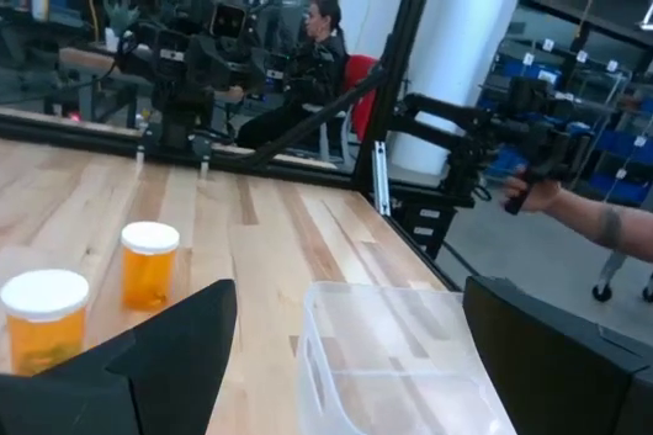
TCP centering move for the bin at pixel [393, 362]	0.062m to the right, 0.181m down
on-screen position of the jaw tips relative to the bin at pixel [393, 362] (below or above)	above
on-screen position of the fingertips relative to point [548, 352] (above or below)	above
